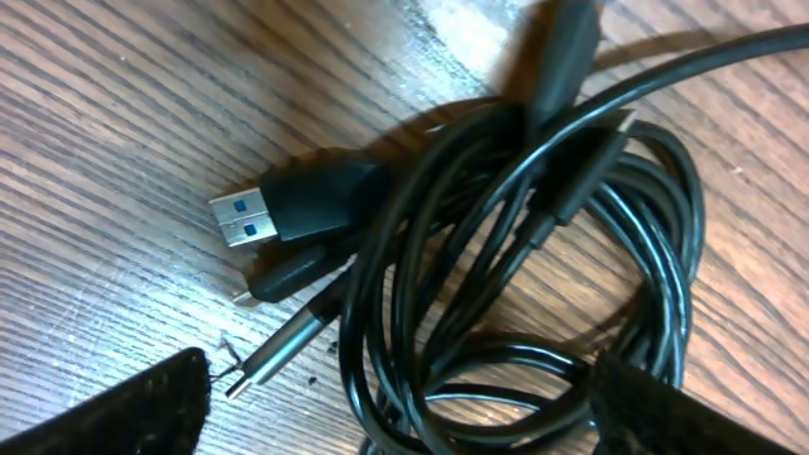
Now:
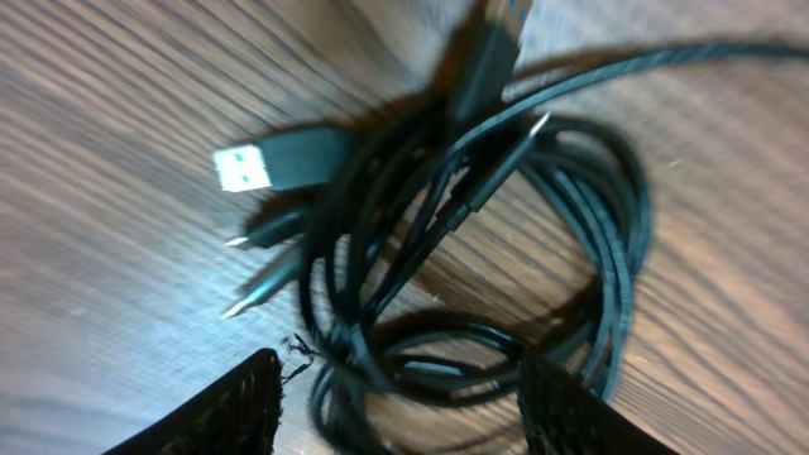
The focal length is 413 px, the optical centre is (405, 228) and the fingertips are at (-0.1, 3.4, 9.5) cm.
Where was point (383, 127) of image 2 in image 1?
[444, 136]
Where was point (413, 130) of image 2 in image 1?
[471, 143]
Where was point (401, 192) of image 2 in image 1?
[469, 213]
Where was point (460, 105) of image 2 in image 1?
[547, 99]
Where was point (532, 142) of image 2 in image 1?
[622, 141]
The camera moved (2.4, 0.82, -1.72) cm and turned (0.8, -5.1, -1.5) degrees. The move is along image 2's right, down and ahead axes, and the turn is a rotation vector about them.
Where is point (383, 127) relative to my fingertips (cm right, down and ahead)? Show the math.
Same point in image 1: (444, 136)
Lens distortion: small
Without the rotation = (444, 136) rotated by (-0.8, 5.1, 1.5) degrees = (484, 142)
Disparity in x = 484 - 383 = 101 px
Pixels from centre = 484 - 405 = 79 px
Depth = (focal length * move right - pixels from centre * move ahead) / disparity = (413 * 2.4 - 79 * (-1.72)) / 101 = (991.2 - (-135.88)) / 101 = 1127.08 / 101 = 11.2 cm
Right of the camera = (x - centre x) * depth / focal length = (383 - 405) * 11.2 / 413 = -0.6 cm
Down from the camera = (y - centre y) * depth / focal length = (127 - 228) * 11.2 / 413 = -2.7 cm
From the fingertips = (right, down, depth) - fingertips = (-0.6, -2.7, 11.2) - (-0.1, 3.4, 9.5) = (-0.5, -6.1, 1.7) cm
Between the fingers? no
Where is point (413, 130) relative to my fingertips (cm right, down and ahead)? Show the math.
Same point in image 1: (471, 143)
Lens distortion: small
Without the rotation = (471, 143) rotated by (-0.8, 5.1, 1.5) degrees = (511, 150)
Disparity in x = 511 - 413 = 98 px
Pixels from centre = 511 - 405 = 106 px
Depth = (focal length * move right - pixels from centre * move ahead) / disparity = (413 * 2.4 - 106 * (-1.72)) / 98 = (991.2 - (-182.32)) / 98 = 1173.52 / 98 = 12.0 cm
Right of the camera = (x - centre x) * depth / focal length = (413 - 405) * 12.0 / 413 = 0.2 cm
Down from the camera = (y - centre y) * depth / focal length = (130 - 228) * 12.0 / 413 = -2.8 cm
From the fingertips = (right, down, depth) - fingertips = (0.2, -2.8, 12.0) - (-0.1, 3.4, 9.5) = (0.3, -6.2, 2.5) cm
Between the fingers? no
